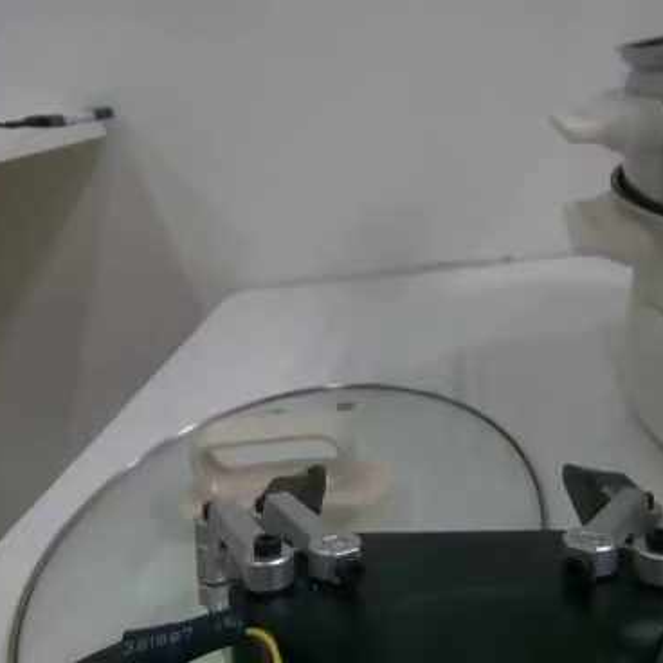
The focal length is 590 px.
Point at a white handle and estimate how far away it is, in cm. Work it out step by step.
Location: (608, 235)
Edges: (571, 244), (640, 224)
Size in the image = sqrt((640 - 571)^2 + (244 - 224)^2) = 72 px
True size: about 3.9 cm
Depth = focal length * true size / size in the image = 590 * 3.9 / 72 = 32.0 cm
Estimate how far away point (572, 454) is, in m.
0.360
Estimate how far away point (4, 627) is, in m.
0.294
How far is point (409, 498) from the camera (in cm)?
34.2
